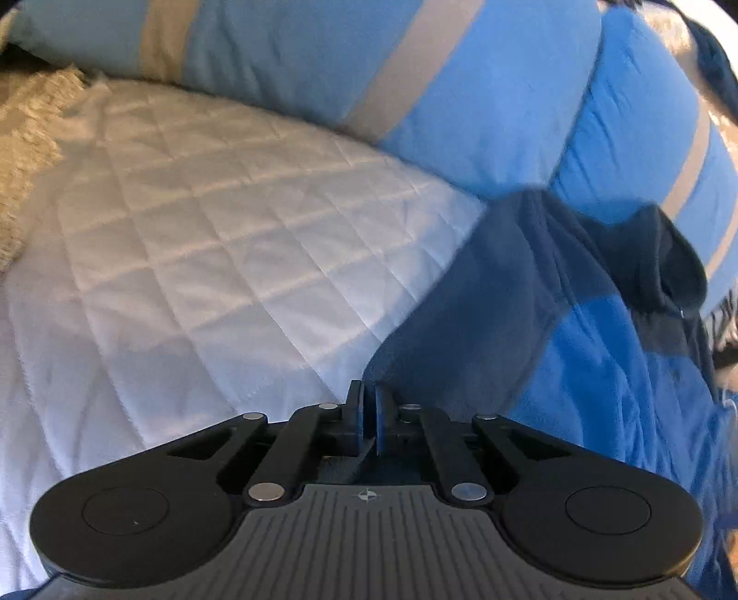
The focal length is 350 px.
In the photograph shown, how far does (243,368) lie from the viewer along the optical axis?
157 mm

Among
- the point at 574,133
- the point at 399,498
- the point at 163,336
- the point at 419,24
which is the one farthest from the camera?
the point at 574,133

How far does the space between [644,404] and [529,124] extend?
27.6 cm

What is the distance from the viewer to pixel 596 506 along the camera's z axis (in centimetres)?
4.8

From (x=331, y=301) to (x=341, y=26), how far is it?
0.218 metres

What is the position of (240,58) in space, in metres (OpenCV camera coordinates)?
(-0.103, -0.209, 0.214)

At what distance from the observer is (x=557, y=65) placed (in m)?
0.234

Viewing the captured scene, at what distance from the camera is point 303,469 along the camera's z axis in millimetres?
70

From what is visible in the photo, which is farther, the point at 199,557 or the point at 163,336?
the point at 163,336

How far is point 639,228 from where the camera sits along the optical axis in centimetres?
27.2

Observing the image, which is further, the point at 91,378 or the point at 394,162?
the point at 394,162

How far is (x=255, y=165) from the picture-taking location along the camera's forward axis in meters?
0.232

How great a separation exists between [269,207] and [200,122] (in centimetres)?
11.2

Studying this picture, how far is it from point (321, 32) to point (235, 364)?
251mm

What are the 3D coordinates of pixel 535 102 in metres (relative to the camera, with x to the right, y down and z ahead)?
(0.164, -0.200, 0.256)

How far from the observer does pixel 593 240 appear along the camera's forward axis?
0.321 m

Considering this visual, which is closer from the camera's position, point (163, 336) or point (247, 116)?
point (163, 336)

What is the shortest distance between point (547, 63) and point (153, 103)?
0.366 m

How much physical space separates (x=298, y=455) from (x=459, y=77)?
0.303 meters

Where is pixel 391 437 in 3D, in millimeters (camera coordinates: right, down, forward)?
(7, 35, 89)

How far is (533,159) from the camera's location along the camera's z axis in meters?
0.297

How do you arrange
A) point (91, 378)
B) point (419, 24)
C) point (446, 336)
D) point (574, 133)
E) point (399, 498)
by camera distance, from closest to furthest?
point (399, 498), point (91, 378), point (446, 336), point (419, 24), point (574, 133)

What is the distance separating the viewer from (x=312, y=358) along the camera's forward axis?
0.576ft
